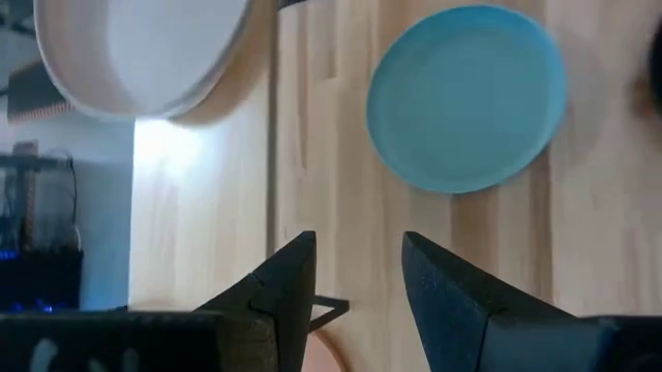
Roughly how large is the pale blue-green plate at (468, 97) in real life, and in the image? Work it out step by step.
Actual size ≈ 18.4 cm
Opposite edges: (403, 35), (529, 161)
Size in pixels = sqrt((529 - 403)^2 + (161 - 35)^2) = 178 px
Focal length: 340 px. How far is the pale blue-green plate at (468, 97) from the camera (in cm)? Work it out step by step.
Distance from the camera = focal length * actual size / size in pixels = 340 * 18.4 / 178 = 35.1 cm
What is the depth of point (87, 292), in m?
2.17
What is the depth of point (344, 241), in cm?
40.3
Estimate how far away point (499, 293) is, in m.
0.07
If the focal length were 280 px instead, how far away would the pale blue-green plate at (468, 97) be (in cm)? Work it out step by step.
Distance from the camera = focal length * actual size / size in pixels = 280 * 18.4 / 178 = 28.9 cm
